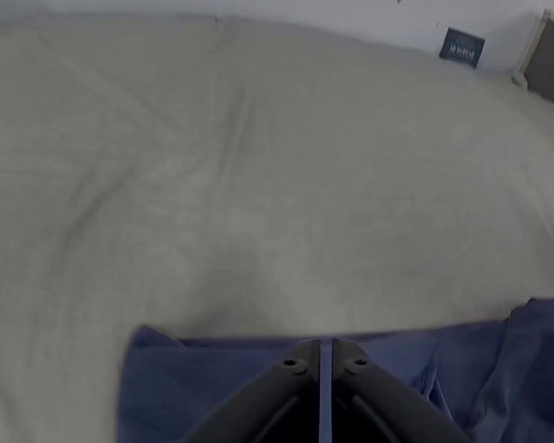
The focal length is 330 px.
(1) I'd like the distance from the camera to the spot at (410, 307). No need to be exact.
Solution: 27 cm
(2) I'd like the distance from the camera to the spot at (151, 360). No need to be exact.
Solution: 20 cm
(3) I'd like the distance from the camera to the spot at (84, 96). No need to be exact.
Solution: 43 cm
